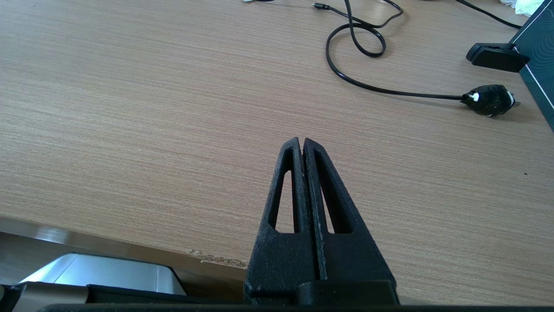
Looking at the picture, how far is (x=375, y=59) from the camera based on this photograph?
0.343m

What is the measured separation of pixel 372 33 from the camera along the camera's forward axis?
37.9 centimetres

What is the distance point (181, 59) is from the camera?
12.12 inches

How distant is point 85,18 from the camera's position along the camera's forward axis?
333mm

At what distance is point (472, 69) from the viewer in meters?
0.351

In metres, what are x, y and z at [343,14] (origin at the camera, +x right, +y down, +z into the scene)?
(0.094, -0.205, 0.399)

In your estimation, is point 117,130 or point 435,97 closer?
point 117,130

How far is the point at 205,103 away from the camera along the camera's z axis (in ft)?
0.889

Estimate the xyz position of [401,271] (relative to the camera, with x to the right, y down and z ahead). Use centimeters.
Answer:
(8.3, 7.7, 18.7)

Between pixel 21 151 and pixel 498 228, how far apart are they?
38.0 centimetres

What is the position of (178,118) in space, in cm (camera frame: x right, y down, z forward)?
(-9.2, -3.5, 25.6)

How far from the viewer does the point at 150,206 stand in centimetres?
20.1

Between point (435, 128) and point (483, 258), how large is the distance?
132mm

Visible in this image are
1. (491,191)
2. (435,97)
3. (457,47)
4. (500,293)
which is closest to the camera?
(500,293)

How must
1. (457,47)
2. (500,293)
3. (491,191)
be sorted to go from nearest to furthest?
(500,293) → (491,191) → (457,47)

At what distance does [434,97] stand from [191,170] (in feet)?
0.883

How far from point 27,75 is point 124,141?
13.7cm

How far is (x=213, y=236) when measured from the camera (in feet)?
0.629

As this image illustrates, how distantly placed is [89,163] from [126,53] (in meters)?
0.147

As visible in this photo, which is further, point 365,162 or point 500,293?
point 365,162

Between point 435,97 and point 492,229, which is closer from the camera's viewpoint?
point 492,229

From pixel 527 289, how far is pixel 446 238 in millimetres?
55

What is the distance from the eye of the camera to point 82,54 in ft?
0.968
